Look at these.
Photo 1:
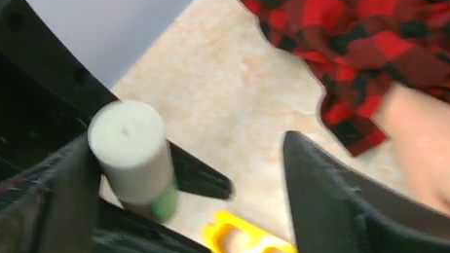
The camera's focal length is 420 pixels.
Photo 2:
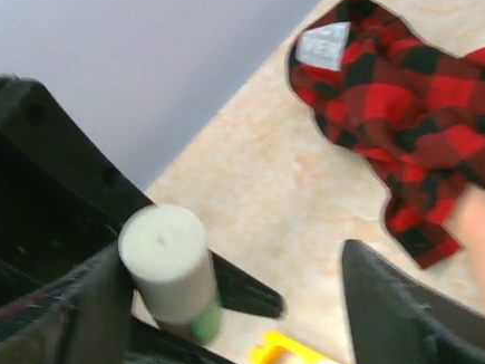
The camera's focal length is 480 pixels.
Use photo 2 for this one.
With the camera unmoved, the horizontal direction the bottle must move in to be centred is right.
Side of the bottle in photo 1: left.
